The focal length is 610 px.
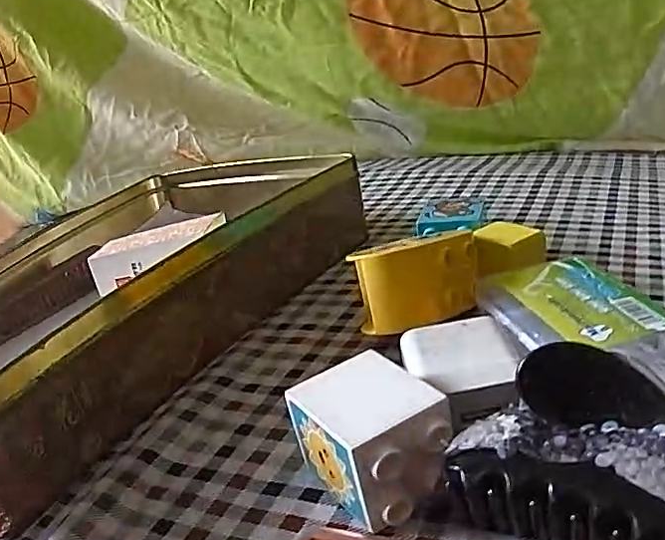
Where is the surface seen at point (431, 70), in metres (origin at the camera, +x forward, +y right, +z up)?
(0.499, 0.076, 0.172)

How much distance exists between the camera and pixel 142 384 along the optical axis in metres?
0.240

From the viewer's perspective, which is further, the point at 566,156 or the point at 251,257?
the point at 566,156

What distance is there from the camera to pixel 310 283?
0.333 meters

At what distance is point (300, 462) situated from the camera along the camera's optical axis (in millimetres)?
193

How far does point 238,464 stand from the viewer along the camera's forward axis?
0.199 m

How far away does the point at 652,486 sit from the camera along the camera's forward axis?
0.378ft

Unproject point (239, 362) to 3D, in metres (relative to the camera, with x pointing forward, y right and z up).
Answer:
(0.261, -0.041, -0.038)

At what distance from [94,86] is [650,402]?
645mm

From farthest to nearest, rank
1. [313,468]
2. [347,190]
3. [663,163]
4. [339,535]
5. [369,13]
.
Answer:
[369,13]
[663,163]
[347,190]
[313,468]
[339,535]

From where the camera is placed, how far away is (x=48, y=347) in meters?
0.204

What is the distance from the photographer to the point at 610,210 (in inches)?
14.25

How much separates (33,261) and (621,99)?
46.2cm

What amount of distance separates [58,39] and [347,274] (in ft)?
1.633

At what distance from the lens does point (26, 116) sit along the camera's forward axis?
64.7 cm

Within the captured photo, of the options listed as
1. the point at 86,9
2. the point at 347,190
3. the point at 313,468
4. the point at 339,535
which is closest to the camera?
the point at 339,535

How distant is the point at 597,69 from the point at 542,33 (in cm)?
5.3

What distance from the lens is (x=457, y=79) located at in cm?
49.6

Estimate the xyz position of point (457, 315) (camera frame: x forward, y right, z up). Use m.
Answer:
(0.243, 0.050, -0.018)

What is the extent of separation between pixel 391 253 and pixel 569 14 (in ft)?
1.104

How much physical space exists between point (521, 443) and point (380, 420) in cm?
3.7

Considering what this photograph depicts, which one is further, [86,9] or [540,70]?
[86,9]
